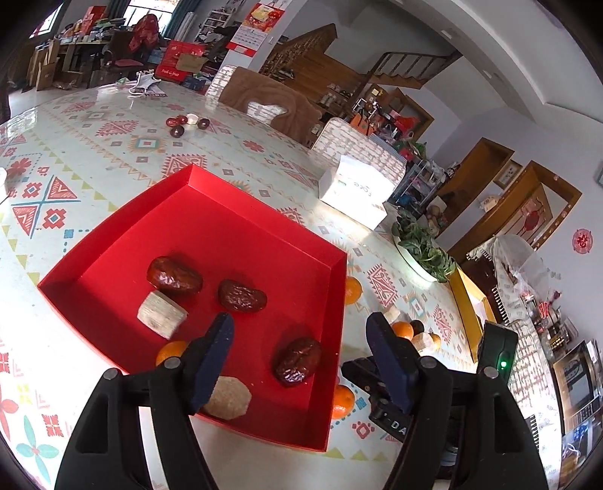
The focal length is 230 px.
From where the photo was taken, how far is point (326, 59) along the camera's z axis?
3.21 meters

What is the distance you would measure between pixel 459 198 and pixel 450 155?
1.23m

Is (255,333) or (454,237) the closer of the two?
(255,333)

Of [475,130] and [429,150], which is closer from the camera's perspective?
[475,130]

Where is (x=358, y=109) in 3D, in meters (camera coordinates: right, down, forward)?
(0.698, -1.756, 2.370)

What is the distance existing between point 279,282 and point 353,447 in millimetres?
194

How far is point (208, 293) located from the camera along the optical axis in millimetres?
198

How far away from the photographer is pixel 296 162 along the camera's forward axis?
1.745 ft

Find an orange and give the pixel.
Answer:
(170, 351)

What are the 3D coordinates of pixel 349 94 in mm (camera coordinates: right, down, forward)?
(785, -2596, 3063)

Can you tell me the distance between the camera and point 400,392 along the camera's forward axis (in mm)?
67

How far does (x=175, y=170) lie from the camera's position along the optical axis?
0.29 meters

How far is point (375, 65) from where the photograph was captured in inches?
111.75

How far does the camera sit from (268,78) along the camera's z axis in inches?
28.24

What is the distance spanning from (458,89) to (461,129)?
92.8 centimetres

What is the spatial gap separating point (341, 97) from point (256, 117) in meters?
3.04

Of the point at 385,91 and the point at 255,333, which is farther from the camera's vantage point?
the point at 385,91

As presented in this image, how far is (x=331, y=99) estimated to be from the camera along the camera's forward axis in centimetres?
291.2

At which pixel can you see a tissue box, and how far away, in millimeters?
[354, 194], 433 millimeters
